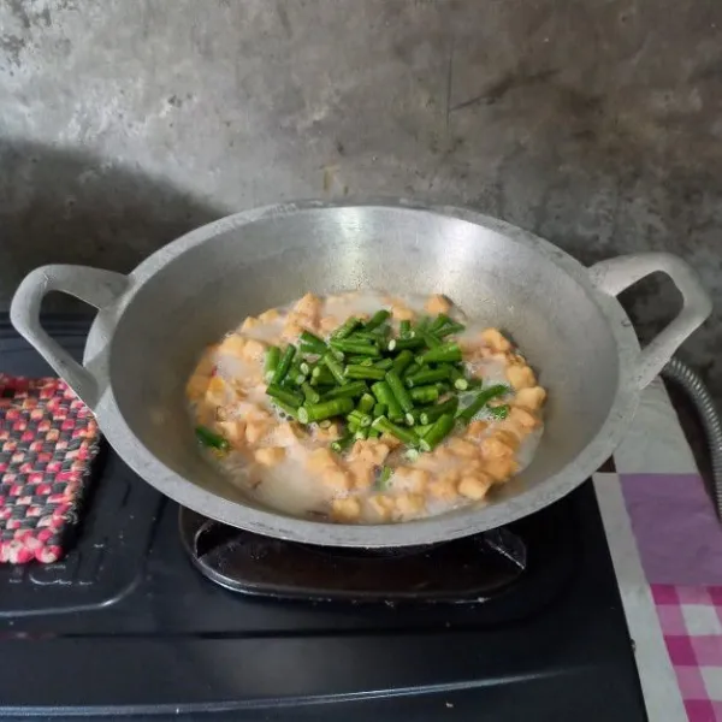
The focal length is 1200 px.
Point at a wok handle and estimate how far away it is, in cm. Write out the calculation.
Position in the image: (78, 288)
Edge pixels: (64, 265), (90, 408)
Span in pixels = sqrt((90 - 64)^2 + (408 - 265)^2) = 145 px
True span ≈ 8.2 cm
Depth = focal length * true span / span in pixels = 1200 * 8.2 / 145 = 67.9 cm
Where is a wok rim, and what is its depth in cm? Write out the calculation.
Position in the image: (368, 531)
Edge pixels: (99, 401), (638, 401)
Span in pixels = 638 - 99 = 539 px
True span ≈ 28.7 cm
Depth = focal length * true span / span in pixels = 1200 * 28.7 / 539 = 63.9 cm
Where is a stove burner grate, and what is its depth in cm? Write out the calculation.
Position in the image: (355, 566)
Edge pixels: (189, 556), (521, 575)
Span in pixels = sqrt((521 - 189)^2 + (575 - 556)^2) = 333 px
True span ≈ 19.0 cm
Depth = focal length * true span / span in pixels = 1200 * 19.0 / 333 = 68.5 cm
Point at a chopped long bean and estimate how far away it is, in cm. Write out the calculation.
Position in the image: (325, 410)
Edge pixels: (299, 416), (353, 403)
Span in pixels = sqrt((353 - 299)^2 + (416 - 403)^2) = 56 px
True span ≈ 3.4 cm
Depth = focal length * true span / span in pixels = 1200 * 3.4 / 56 = 72.9 cm
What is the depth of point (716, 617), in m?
0.74
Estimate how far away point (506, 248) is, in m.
0.79
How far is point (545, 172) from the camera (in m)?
0.89
